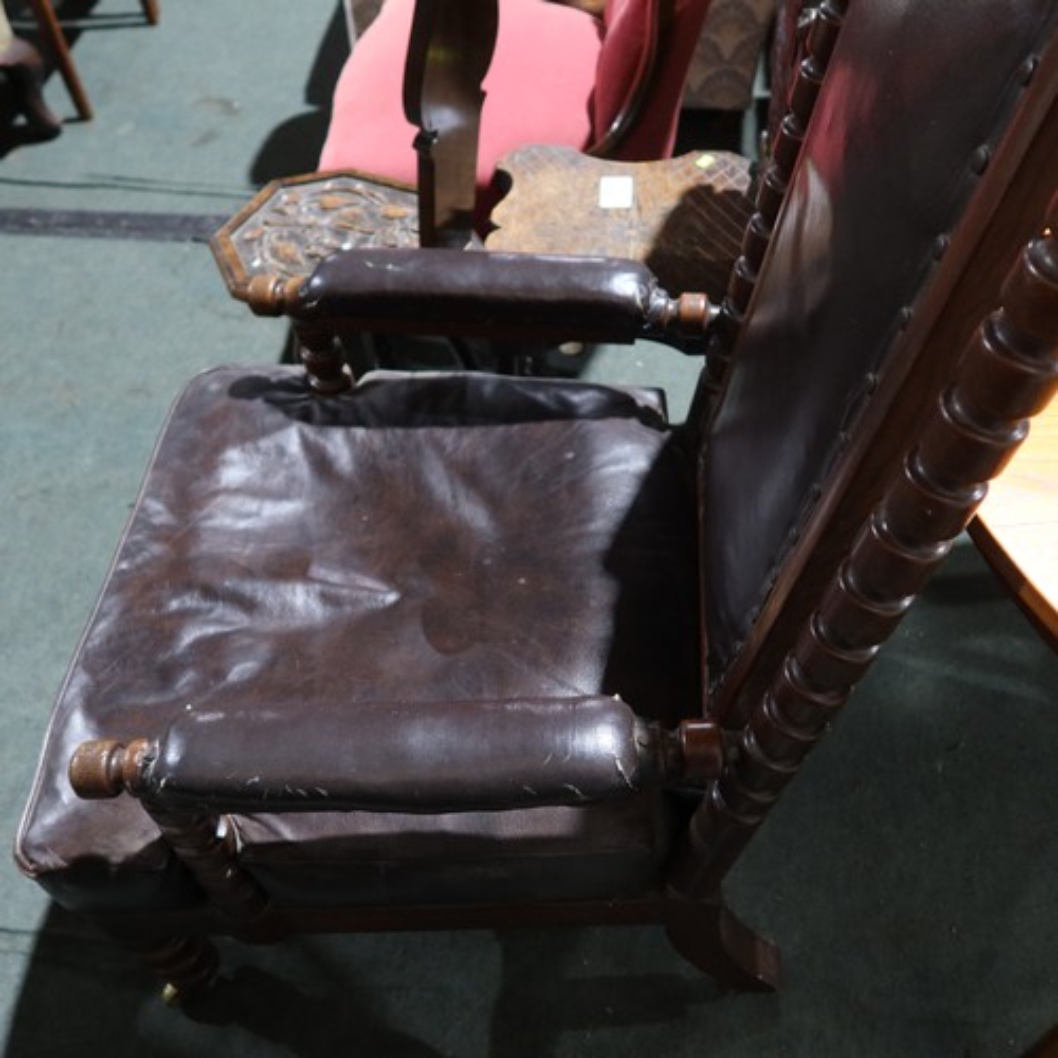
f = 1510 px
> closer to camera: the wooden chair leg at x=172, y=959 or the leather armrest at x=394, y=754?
the leather armrest
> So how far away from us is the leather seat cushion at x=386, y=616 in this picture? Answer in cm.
124.8 centimeters
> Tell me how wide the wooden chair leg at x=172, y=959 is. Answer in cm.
5.5 centimeters
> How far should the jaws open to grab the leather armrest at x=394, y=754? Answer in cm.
7.3 centimeters
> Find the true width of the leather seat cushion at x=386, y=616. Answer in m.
0.583 meters
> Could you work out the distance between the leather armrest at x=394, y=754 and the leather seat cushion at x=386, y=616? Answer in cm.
24.9 centimeters
